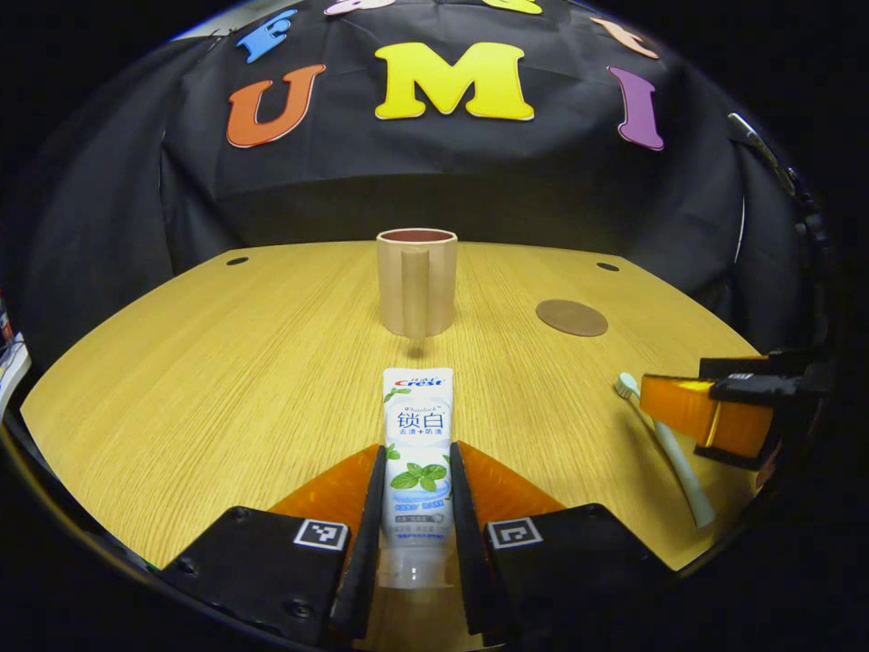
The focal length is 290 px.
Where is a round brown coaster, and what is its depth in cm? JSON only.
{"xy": [565, 315], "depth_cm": 30.0}
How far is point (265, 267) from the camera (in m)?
0.472
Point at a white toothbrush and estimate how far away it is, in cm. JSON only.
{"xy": [625, 388], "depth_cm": 17.8}
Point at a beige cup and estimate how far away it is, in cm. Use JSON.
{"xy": [416, 250], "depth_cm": 20.0}
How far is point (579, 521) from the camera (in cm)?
6.0
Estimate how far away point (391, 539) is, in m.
0.092
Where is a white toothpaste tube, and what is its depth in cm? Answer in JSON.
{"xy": [416, 388], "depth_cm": 15.6}
